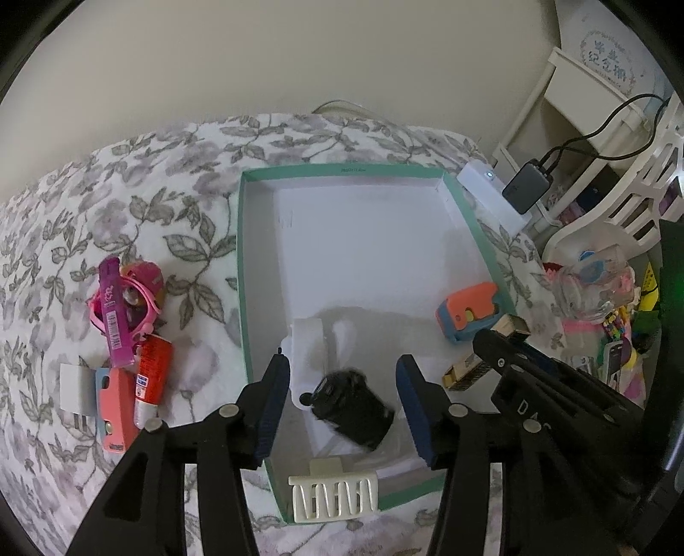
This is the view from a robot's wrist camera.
* **pixel of the floral blanket:** (128, 205)
* **how much farther the spot at pixel (173, 113) is than the white comb-like clip at (334, 492):** 172mm
* **the spot at pixel (438, 419) vs the spot at pixel (375, 177) farther:** The spot at pixel (375, 177)
* **pixel of the red tube:** (150, 381)
